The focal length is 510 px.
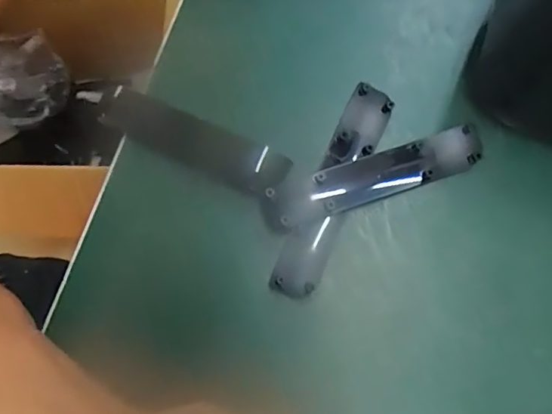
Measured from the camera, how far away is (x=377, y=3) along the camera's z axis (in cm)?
32.0

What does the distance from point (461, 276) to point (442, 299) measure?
0.014m

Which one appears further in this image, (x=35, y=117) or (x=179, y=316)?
(x=35, y=117)

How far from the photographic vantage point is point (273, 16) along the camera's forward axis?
0.309 m

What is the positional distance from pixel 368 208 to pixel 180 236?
89mm

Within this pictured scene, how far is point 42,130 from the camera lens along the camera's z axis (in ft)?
3.362

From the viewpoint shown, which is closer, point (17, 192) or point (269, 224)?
point (269, 224)

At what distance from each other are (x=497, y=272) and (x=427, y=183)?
5.1cm

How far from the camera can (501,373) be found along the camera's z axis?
0.747 feet

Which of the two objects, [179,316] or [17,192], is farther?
[17,192]

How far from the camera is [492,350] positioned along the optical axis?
0.231 meters

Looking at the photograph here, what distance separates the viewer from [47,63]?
0.973m

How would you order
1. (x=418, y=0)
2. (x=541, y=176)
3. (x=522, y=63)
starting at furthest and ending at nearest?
(x=418, y=0) → (x=541, y=176) → (x=522, y=63)

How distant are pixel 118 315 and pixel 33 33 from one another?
839mm

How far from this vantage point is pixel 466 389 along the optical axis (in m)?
0.226

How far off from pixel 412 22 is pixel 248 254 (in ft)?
0.657

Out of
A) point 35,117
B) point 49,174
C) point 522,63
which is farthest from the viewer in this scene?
point 35,117

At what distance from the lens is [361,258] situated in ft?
0.777

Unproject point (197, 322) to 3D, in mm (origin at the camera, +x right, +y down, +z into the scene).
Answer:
(-37, 54, 237)

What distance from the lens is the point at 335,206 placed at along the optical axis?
232 mm

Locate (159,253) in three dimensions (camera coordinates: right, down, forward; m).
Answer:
(-0.056, 0.022, 0.243)

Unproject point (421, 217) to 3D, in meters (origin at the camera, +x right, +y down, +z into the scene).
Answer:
(0.068, 0.005, 0.241)

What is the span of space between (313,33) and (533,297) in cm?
19.9
